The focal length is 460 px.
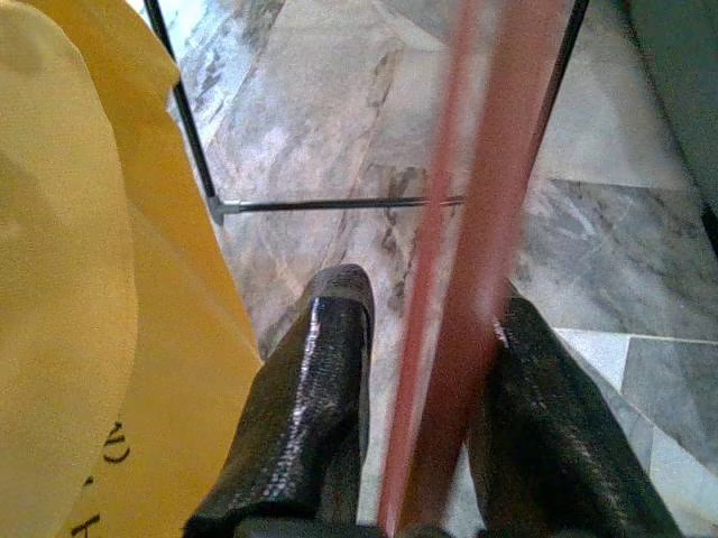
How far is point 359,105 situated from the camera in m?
0.985

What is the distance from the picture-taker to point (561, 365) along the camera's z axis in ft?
0.207

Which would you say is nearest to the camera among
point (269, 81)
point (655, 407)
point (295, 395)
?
point (295, 395)

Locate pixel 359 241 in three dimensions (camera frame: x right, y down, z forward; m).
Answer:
(0.003, -0.038, 0.871)

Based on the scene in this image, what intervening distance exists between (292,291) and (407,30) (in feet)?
2.223

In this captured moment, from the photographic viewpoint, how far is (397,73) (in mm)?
1020

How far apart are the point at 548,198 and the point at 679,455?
0.505 meters

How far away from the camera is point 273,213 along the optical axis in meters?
0.881

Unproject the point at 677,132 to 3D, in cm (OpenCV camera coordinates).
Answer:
(64.8, -26.1, 92.3)

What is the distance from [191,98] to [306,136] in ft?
0.876

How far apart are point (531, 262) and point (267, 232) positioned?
19.96 inches

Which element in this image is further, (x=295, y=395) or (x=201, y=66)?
(x=201, y=66)

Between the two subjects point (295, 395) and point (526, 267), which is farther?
point (526, 267)

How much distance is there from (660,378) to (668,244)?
0.267 metres

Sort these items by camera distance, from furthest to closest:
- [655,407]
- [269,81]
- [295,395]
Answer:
[269,81]
[655,407]
[295,395]

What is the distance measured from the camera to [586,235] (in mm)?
895

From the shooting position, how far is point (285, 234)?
86.8 cm

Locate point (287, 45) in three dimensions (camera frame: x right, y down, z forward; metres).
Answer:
(-0.160, -0.492, 1.037)

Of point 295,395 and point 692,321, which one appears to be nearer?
point 295,395

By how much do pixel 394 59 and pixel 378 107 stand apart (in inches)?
5.37

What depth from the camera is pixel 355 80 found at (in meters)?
1.009

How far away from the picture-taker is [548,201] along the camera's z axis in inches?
36.11

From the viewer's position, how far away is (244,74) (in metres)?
1.006
